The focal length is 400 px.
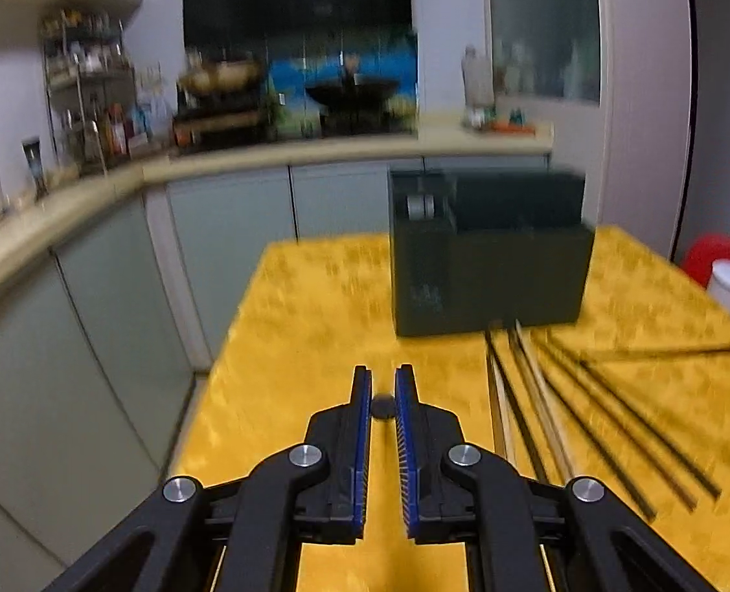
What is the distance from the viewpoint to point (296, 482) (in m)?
0.07

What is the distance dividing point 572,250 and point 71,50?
1.43 m

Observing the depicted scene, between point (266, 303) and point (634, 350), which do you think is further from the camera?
point (266, 303)

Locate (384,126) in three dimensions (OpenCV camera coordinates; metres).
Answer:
(0.061, -0.552, 1.221)

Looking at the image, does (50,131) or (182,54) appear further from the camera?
(182,54)

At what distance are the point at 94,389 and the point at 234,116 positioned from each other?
821 millimetres

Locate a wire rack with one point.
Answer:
(84, 112)

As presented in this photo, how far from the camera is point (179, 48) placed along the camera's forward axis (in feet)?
4.11

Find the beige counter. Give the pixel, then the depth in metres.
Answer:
[55,222], 0.601 metres

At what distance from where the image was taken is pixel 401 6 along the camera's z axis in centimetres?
115.9

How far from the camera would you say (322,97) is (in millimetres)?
1124

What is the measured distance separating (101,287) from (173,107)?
3.087 ft

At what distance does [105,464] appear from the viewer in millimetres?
691

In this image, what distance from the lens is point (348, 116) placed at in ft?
4.12

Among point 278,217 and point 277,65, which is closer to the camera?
point 278,217

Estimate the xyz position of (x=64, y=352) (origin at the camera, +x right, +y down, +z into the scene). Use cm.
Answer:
(-59.5, 11.8, 62.1)

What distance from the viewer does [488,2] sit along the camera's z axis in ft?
4.07

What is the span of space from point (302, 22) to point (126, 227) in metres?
0.92

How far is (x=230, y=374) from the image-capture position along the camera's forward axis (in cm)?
37.8
